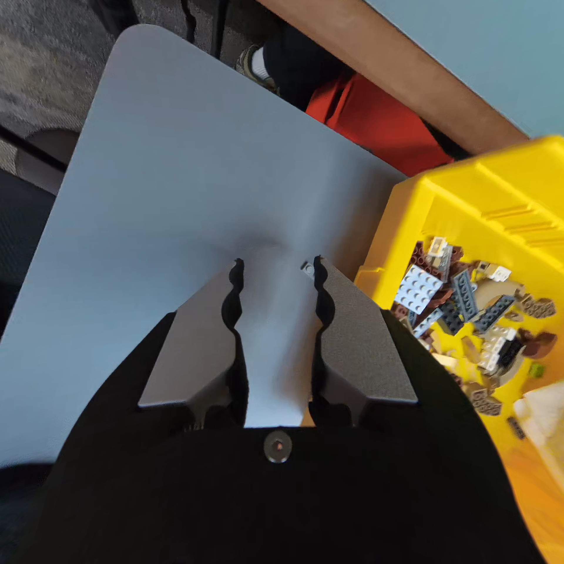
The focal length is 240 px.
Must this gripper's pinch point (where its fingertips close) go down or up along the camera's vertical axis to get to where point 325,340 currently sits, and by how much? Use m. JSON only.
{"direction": "down", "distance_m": 0.033}

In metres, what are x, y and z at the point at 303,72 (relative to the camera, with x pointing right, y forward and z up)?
(0.058, 0.657, 0.580)

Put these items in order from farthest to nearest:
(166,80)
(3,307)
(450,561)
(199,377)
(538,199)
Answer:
(3,307) > (166,80) > (538,199) > (199,377) > (450,561)

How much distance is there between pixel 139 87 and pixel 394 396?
0.682 ft

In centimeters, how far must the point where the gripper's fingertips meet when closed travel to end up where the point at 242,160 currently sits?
7.7

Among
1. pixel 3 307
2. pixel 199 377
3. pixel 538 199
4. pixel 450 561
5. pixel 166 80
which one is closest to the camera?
pixel 450 561

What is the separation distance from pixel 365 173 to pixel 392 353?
161 millimetres

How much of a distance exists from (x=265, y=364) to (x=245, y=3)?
111.9 centimetres

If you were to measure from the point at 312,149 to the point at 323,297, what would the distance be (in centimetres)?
12.8

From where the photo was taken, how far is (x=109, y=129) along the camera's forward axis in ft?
0.473

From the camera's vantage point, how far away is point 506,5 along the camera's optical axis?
13.2cm

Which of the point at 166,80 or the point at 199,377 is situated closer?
the point at 199,377

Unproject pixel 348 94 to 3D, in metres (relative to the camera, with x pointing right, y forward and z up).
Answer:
(0.182, 0.647, 0.514)

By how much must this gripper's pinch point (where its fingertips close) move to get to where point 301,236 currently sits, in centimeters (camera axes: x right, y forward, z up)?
(1.6, 2.9, 2.2)

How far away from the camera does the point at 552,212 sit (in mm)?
134

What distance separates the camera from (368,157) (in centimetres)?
18.8

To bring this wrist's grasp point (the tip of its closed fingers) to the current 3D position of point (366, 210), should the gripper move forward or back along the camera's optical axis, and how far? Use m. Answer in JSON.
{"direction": "forward", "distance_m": 0.040}

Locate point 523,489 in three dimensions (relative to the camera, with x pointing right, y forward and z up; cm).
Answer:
(23.5, 23.0, -20.2)

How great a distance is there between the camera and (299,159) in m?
0.175

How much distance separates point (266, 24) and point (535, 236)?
1038 mm

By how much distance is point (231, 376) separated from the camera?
0.071 m

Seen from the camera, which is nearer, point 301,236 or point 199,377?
point 199,377

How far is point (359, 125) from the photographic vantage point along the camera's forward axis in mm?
677

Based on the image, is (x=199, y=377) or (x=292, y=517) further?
(x=199, y=377)

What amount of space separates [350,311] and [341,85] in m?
0.828

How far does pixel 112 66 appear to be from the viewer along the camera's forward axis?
141 mm

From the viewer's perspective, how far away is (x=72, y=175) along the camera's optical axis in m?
0.142
